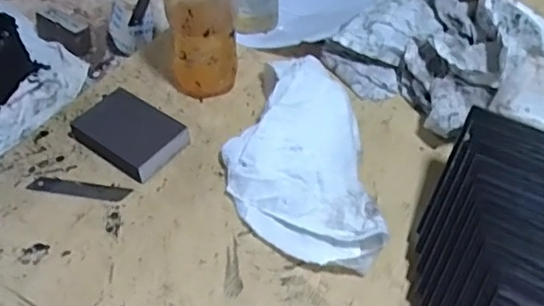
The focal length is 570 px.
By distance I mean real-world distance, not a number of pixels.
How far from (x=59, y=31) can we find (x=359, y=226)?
442 millimetres

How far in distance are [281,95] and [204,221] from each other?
14.5cm

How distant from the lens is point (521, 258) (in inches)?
15.20

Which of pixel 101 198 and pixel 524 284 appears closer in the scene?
pixel 524 284

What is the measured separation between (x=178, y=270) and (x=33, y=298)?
4.85 inches

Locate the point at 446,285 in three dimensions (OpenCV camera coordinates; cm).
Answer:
(12.9, 9.8, 42.0)

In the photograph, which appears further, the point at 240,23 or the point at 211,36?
the point at 240,23

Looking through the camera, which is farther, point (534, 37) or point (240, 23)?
point (240, 23)

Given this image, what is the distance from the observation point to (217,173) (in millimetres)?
560

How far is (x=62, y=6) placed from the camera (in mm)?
778

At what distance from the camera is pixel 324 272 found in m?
0.49

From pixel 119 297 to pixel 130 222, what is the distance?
2.90 inches

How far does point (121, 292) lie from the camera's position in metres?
0.48

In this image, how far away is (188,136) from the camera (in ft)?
1.90

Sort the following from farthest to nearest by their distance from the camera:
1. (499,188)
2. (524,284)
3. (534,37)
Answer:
(534,37) > (499,188) > (524,284)

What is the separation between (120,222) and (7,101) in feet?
0.73

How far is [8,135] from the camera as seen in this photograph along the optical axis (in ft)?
2.03

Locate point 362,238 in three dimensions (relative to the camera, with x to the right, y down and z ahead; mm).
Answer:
(78, 74, 488)

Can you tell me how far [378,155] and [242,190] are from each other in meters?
0.15

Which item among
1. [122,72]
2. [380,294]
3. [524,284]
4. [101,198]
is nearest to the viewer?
[524,284]

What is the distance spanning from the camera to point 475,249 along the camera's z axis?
404mm

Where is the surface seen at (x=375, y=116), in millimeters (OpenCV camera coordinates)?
(112, -40, 611)

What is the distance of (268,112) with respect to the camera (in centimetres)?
55.0
